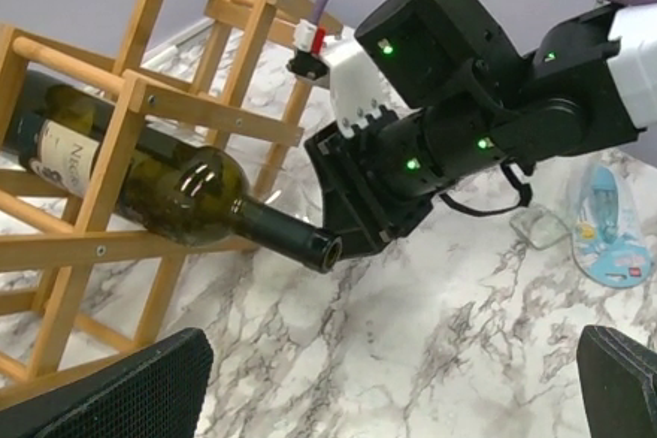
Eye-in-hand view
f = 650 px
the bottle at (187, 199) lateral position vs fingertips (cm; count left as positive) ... +15.2
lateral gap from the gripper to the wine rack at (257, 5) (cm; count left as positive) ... +11.8
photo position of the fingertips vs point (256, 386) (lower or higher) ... higher
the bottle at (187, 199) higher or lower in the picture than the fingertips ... higher
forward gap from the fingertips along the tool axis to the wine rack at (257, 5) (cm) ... 38.7
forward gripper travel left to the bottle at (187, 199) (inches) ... 9.2
